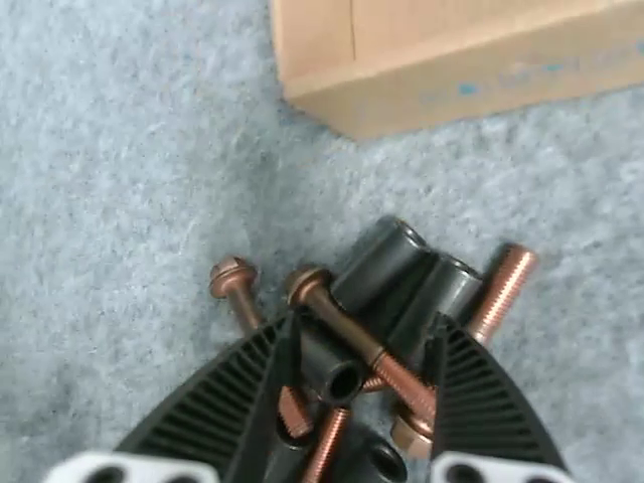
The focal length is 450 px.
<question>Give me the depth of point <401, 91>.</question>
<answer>approximately 12.7 cm</answer>
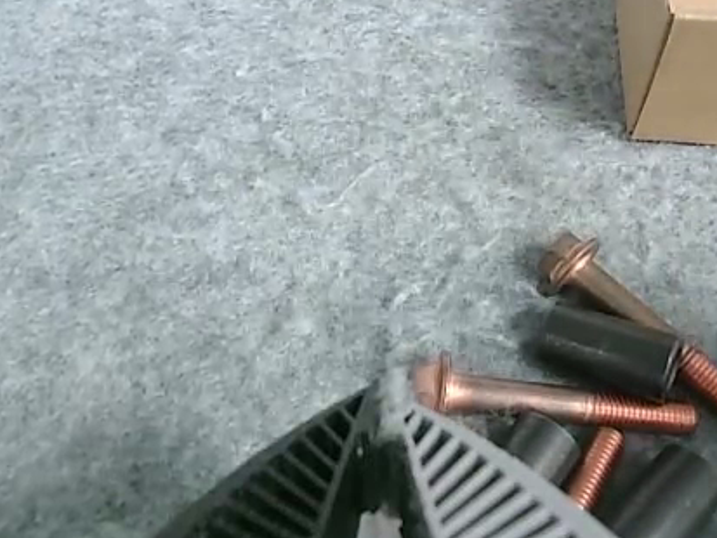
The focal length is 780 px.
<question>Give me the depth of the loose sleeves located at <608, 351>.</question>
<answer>approximately 19.5 cm</answer>
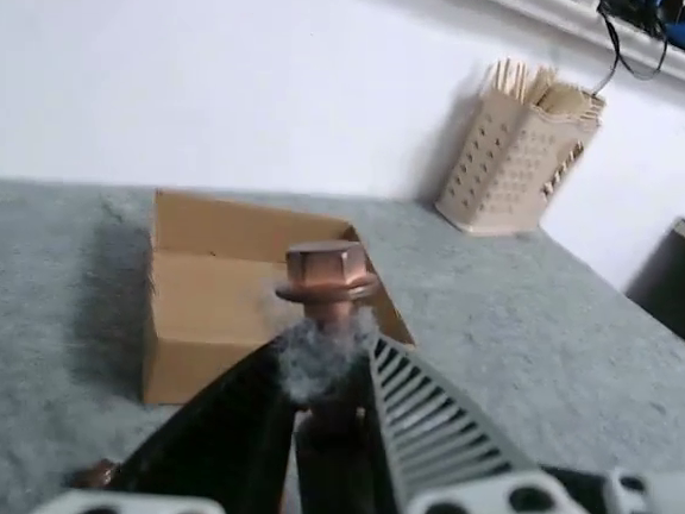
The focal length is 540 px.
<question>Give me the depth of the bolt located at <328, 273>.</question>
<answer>approximately 10.8 cm</answer>
